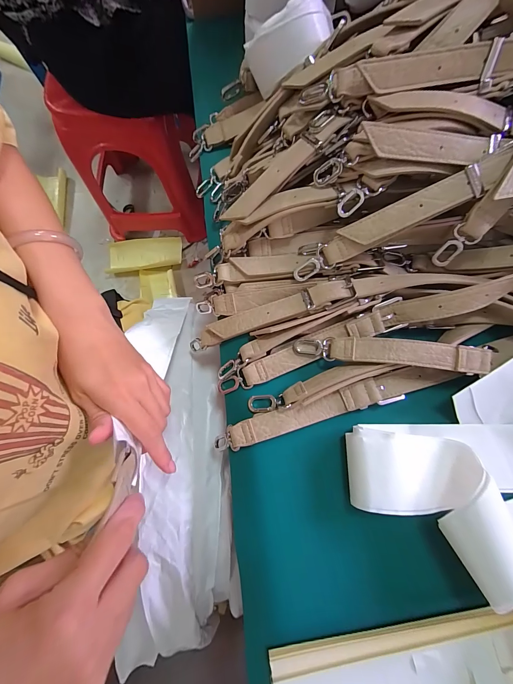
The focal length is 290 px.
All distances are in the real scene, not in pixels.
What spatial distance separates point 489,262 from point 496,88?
152mm

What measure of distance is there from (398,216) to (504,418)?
0.219 metres

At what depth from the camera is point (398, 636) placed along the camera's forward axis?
0.244m

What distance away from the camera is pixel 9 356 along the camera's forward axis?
0.160 m

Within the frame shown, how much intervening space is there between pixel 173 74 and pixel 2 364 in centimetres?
81.0

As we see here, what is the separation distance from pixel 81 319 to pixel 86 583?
7.29 inches

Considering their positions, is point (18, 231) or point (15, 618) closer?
point (15, 618)

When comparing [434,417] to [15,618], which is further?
[434,417]

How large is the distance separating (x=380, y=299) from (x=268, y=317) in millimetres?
113

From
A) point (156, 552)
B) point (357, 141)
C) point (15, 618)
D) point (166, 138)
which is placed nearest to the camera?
point (15, 618)

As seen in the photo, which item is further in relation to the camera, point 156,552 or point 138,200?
point 138,200

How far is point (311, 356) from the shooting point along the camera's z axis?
12.10 inches

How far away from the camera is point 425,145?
256 millimetres

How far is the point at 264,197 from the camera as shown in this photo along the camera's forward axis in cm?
29.7

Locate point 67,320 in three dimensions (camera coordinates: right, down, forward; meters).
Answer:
(-0.158, -0.018, 0.245)

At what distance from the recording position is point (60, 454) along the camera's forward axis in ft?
0.710

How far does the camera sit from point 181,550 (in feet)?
1.012

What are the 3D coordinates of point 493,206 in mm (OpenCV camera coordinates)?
(204, -116, 253)

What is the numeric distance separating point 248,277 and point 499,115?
0.269m

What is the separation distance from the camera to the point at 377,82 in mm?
259

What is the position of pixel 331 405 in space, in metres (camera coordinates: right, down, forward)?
(0.075, 0.064, 0.297)

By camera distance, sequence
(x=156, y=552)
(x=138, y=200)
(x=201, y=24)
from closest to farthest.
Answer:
(x=156, y=552) → (x=201, y=24) → (x=138, y=200)

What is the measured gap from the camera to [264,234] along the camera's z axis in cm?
31.9
